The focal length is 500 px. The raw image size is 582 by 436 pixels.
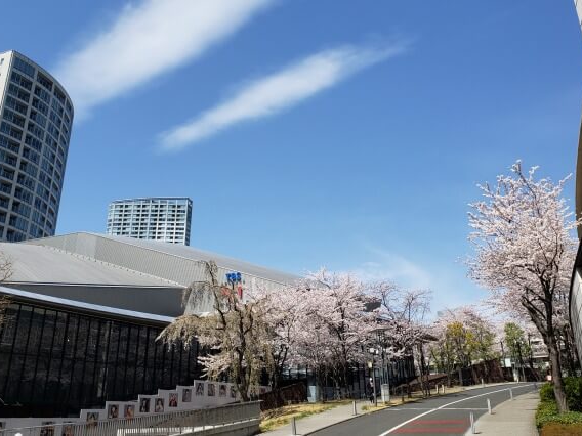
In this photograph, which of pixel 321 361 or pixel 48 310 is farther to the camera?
pixel 321 361

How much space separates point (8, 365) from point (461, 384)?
5679 cm

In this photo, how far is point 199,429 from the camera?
2085 cm

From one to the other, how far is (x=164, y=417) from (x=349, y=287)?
30251 mm

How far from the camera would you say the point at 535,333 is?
5757 cm

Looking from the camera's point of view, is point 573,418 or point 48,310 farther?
point 48,310

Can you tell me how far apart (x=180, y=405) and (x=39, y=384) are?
808 centimetres

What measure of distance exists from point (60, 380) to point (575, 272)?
2734cm

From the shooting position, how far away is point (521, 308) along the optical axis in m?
32.2

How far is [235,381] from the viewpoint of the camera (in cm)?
2744

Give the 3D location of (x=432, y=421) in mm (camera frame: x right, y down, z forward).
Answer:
(7713, 11050, 27079)

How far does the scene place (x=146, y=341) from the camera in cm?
3552

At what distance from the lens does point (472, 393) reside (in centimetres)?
4912

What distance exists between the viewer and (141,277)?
160ft

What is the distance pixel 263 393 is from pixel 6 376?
16530mm

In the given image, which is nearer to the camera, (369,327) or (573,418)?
(573,418)

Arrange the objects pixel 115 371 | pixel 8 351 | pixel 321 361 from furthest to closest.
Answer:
pixel 321 361
pixel 115 371
pixel 8 351

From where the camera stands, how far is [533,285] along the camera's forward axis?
24.6m

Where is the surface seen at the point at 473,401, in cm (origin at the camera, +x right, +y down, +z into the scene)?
(1417, 1425, 3855)

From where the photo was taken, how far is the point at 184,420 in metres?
20.6

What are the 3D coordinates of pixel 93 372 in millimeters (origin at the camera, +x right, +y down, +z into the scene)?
(-12229, 9567, 31269)

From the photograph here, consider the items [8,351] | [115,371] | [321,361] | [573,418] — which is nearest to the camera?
[573,418]

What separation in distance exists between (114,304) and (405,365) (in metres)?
45.2
